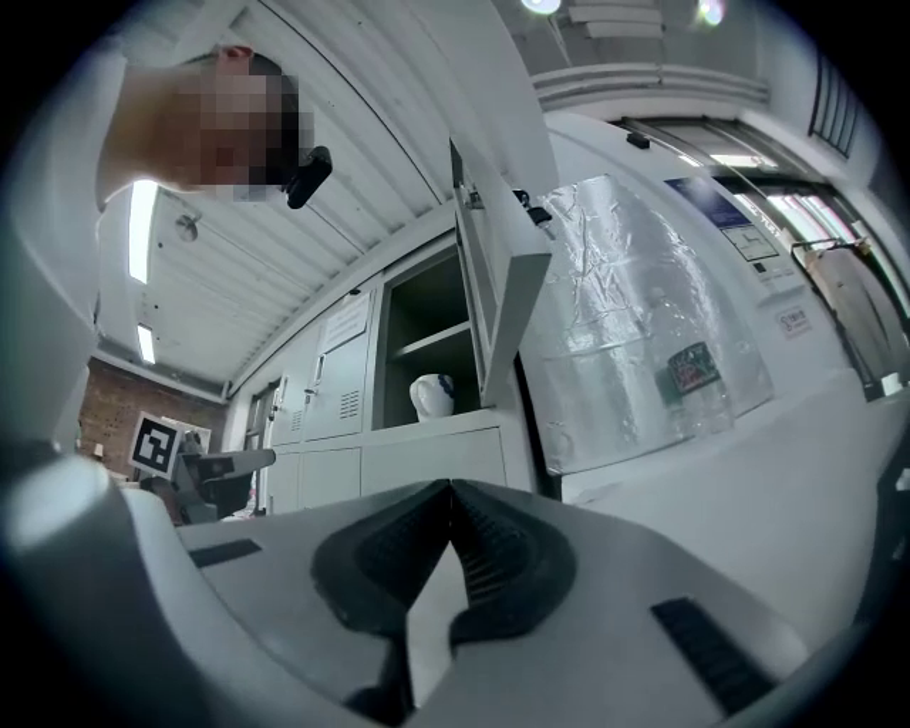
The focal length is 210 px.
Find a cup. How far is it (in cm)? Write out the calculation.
Position in the image: (431, 397)
Edges: (411, 399), (452, 395)
Apparent size = sqrt((452 - 411)^2 + (399 - 395)^2) = 41 px
Actual size ≈ 7.6 cm
Distance = focal length * actual size / apparent size = 210 * 7.6 / 41 = 38.9 cm
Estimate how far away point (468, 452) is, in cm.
30.5
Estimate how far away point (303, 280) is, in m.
1.635
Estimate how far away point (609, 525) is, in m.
0.053
